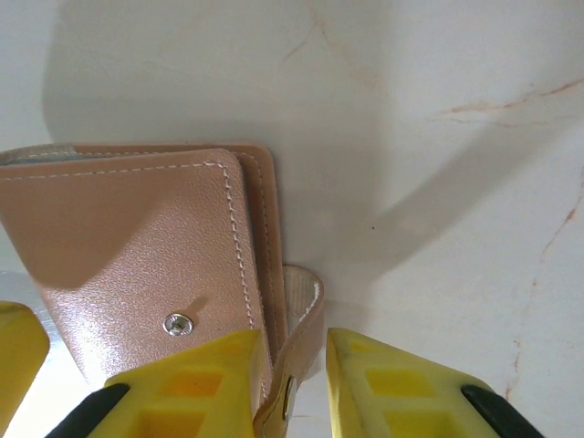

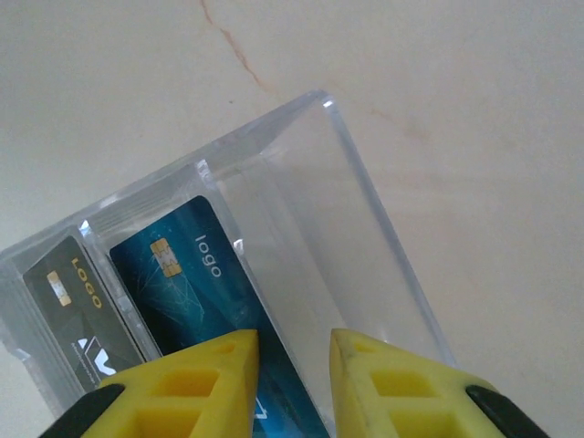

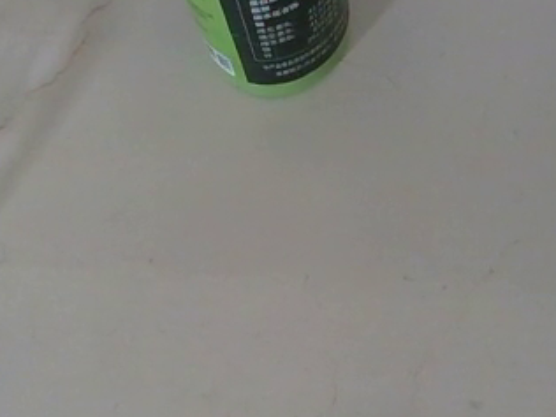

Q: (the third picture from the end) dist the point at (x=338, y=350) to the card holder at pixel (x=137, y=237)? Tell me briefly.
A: That's roughly 6.0 centimeters.
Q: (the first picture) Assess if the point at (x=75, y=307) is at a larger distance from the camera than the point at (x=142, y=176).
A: Yep
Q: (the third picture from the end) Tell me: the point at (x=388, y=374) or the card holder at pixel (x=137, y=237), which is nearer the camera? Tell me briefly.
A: Closer: the point at (x=388, y=374)
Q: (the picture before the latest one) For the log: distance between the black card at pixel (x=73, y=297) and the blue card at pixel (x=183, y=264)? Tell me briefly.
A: I get 3.6 centimeters.
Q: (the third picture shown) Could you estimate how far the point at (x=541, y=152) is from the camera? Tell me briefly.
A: 22.6 centimeters.
